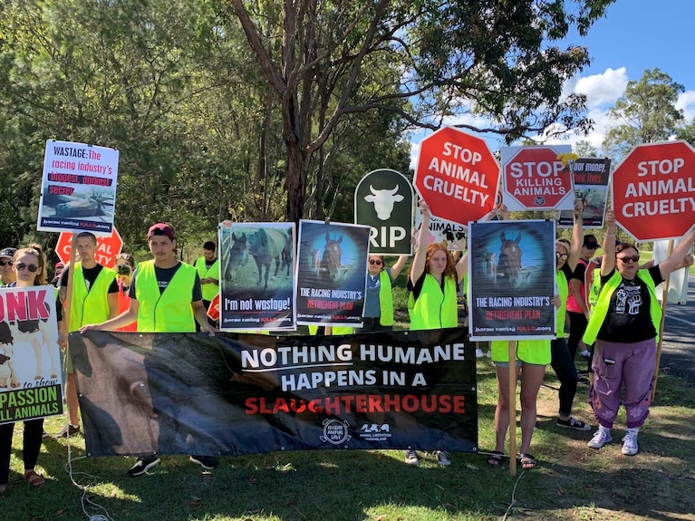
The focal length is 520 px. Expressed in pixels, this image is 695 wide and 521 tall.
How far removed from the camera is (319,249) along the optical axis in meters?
4.79

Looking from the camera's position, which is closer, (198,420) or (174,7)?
(198,420)

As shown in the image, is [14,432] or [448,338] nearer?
[448,338]

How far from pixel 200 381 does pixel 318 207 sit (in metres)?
10.7

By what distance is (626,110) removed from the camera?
4110cm

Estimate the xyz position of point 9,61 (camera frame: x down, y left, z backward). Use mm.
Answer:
(-4788, 8121, -12495)

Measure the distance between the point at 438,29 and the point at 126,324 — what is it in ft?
25.9

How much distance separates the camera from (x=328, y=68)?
11403mm

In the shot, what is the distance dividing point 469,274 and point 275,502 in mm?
2291

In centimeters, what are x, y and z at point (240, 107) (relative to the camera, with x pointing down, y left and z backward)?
(-454, 318, -1551)

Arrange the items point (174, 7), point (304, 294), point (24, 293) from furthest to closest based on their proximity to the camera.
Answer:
point (174, 7) → point (304, 294) → point (24, 293)

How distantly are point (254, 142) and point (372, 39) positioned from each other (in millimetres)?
6380

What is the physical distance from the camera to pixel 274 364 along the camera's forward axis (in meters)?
4.38

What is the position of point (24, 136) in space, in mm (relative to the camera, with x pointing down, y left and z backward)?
(-3012, 7833, -12631)

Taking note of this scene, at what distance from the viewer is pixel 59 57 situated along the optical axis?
42.5 feet

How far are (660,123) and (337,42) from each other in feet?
124

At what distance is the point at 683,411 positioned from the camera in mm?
6060

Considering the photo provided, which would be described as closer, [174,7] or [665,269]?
[665,269]

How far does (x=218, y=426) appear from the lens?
431 cm

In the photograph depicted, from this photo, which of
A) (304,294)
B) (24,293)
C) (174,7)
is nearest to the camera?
(24,293)

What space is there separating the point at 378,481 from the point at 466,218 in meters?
2.30

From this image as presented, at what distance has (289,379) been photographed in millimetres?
4389

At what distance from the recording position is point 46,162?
4292 millimetres
